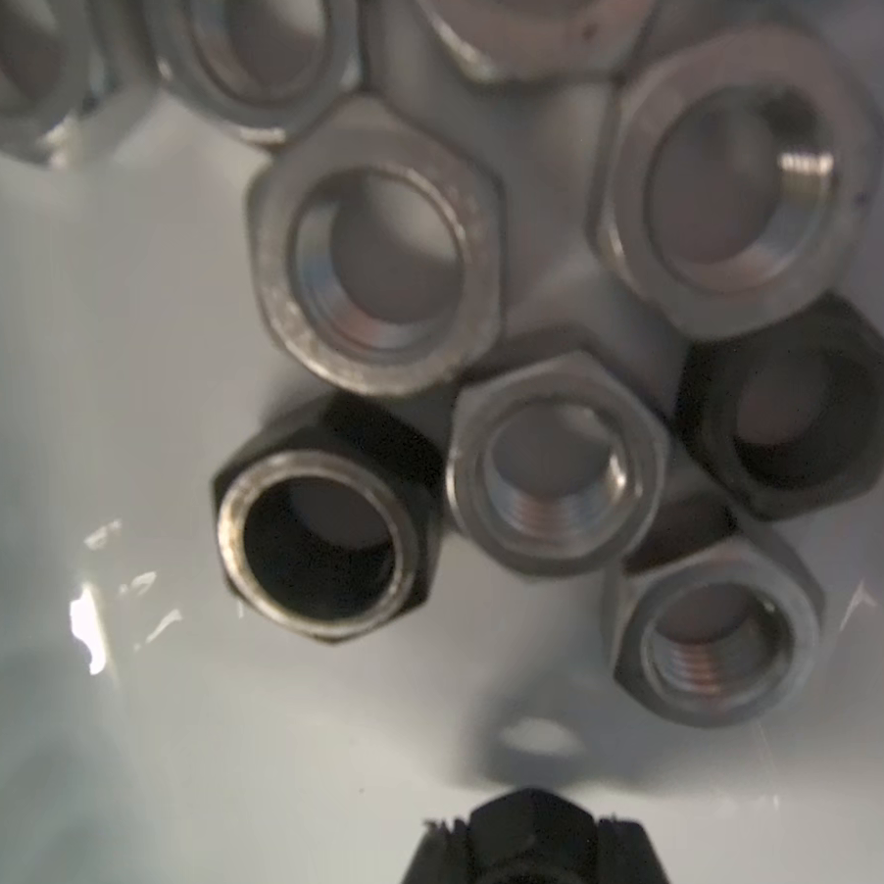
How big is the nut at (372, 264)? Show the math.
Real size ≈ 2.5 cm
Edge pixels: (300, 361), (455, 154)
Apparent size = sqrt((455 - 300)^2 + (361 - 154)^2) = 259 px
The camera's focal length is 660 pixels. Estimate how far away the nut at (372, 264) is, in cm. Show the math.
Depth = focal length * real size / apparent size = 660 * 2.5 / 259 = 6.4 cm
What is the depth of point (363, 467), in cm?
7.0
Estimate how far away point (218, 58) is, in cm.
6.1
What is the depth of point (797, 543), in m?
0.085
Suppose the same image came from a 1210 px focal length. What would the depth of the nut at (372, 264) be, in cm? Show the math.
Depth = focal length * real size / apparent size = 1210 * 2.5 / 259 = 11.7 cm
